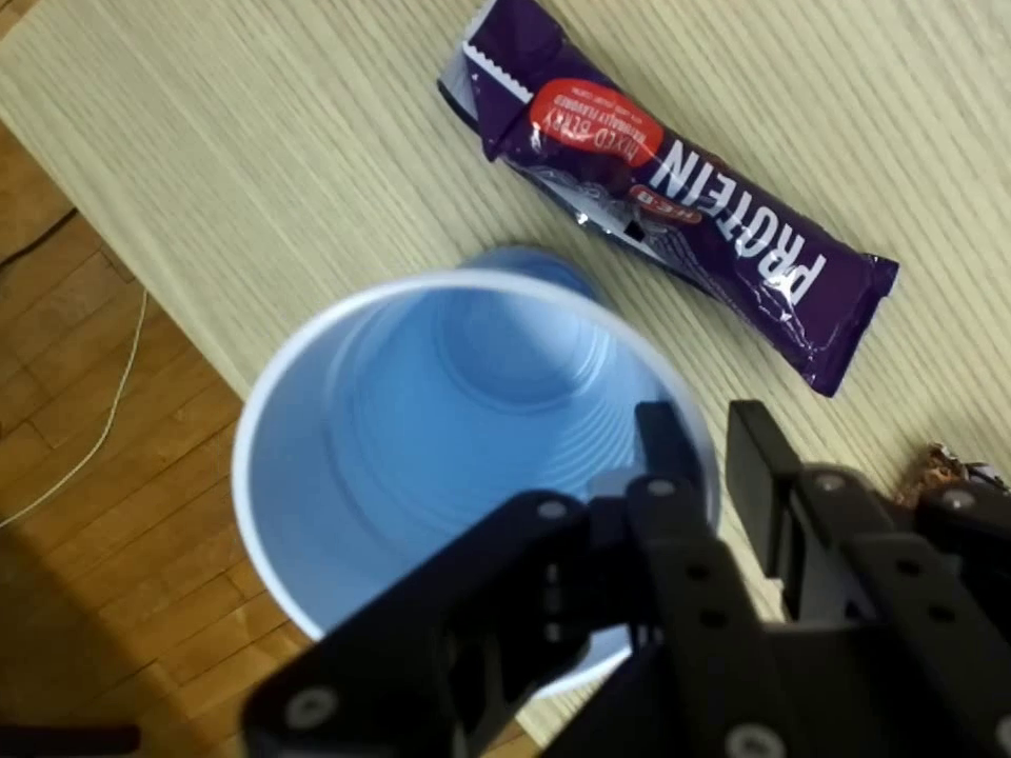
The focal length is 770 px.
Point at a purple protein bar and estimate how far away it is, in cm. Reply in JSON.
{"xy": [642, 185], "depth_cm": 20.9}
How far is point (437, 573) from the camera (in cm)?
10.6
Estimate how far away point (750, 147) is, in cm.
23.8
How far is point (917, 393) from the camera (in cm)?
25.4
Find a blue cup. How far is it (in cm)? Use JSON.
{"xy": [445, 398], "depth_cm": 24.8}
